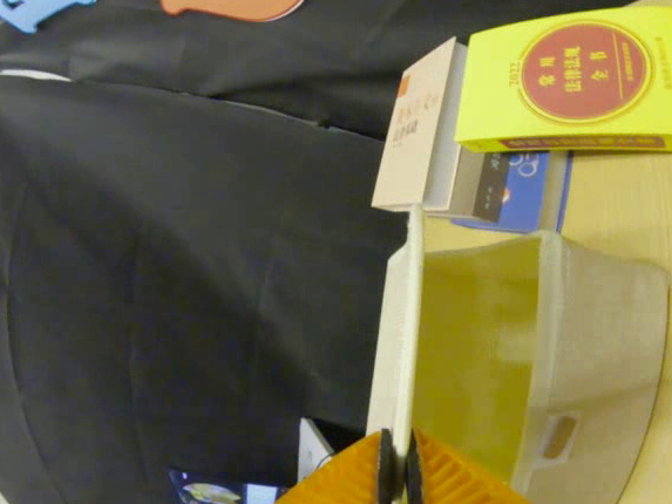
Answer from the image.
| lens-to-storage box @ <585, 362> distance | 0.152 meters |
| the yellow book @ <589, 82> distance from lens | 0.246 meters |
| lens-to-pixel <266, 332> distance | 0.933 meters |
| farther target (pixel <612, 186>, pixel <185, 121>) | Pixel <185, 121> |
| pixel <666, 240> depth estimate | 0.224 meters |
